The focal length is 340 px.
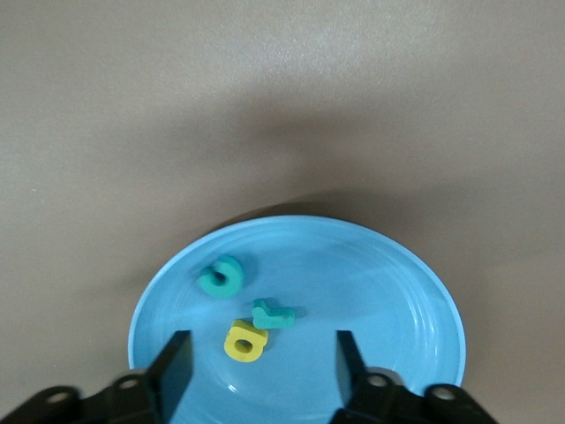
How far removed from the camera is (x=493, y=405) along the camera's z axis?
9.42 inches

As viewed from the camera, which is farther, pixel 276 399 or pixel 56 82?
pixel 276 399

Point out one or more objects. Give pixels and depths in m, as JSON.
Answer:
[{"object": "blue plate", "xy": [379, 283], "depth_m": 0.199}]

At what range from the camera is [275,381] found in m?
0.23

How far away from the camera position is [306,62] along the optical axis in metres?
0.17

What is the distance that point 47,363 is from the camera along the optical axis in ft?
0.77

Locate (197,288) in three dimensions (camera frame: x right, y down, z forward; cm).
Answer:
(-5.2, 4.3, 20.2)

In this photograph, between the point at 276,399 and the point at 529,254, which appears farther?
the point at 276,399

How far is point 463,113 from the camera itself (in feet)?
0.58

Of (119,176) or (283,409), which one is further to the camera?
(283,409)

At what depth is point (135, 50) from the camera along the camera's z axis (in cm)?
16.9

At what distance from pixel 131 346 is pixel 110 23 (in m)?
0.17

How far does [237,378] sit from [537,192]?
0.21 m

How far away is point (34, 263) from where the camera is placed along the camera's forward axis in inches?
8.26

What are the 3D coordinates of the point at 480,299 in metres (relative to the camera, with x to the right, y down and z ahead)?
(0.122, 0.052, 0.212)

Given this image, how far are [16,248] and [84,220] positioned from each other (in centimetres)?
4.9

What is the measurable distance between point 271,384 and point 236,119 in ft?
0.56

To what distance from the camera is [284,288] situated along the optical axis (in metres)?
0.21
